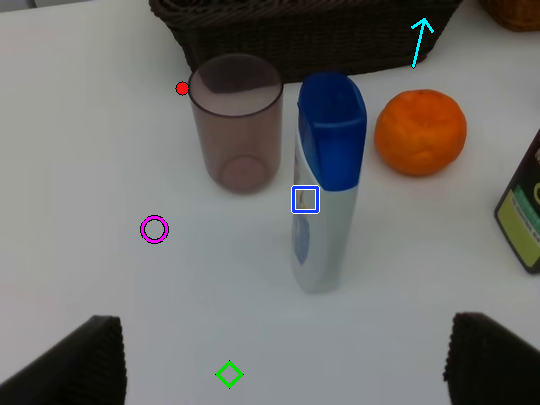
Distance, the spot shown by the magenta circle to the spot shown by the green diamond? 5 inches
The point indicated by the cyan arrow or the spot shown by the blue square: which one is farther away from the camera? the point indicated by the cyan arrow
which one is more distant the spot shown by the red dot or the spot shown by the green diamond the spot shown by the red dot
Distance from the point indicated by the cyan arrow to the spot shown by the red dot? 9 inches
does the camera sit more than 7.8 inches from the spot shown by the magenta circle yes
